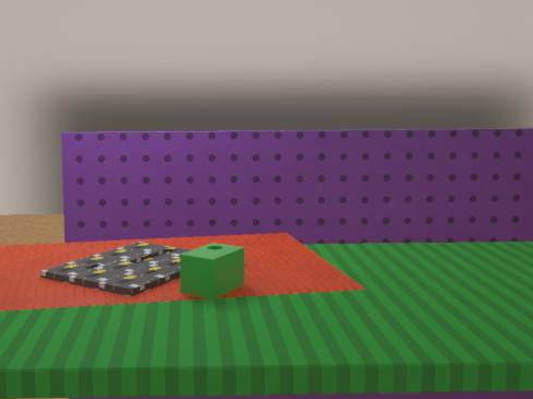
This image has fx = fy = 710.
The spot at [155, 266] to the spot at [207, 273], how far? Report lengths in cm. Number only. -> 14.3
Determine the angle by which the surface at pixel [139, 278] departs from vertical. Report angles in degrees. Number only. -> 90
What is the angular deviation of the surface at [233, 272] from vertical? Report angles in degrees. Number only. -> 0
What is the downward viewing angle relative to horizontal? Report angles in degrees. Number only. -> 9
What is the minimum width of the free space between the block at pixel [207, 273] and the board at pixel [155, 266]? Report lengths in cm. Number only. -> 4.1
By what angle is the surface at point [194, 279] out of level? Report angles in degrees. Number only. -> 90
